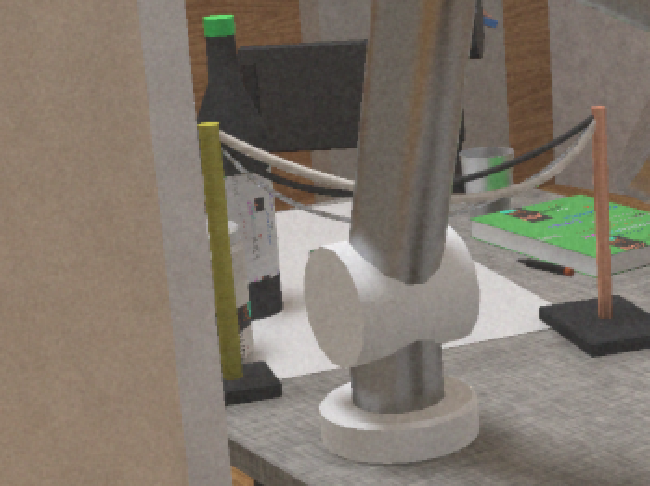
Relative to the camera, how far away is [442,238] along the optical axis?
4.280ft

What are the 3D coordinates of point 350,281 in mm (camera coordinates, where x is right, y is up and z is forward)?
(19, -29, 1293)

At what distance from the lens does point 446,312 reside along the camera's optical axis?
1322 mm

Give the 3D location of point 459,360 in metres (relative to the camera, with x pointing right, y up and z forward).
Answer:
(0.123, -0.108, 1.556)

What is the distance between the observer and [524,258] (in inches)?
73.88

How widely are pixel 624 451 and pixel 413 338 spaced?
7.38 inches

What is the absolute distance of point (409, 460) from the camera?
1.32 metres

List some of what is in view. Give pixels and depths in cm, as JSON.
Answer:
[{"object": "book", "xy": [574, 234], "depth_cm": 187.0}]

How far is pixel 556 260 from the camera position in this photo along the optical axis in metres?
1.84

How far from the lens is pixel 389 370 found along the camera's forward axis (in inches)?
52.31

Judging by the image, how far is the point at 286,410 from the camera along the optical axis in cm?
146.5

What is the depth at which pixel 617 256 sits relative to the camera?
1789 millimetres
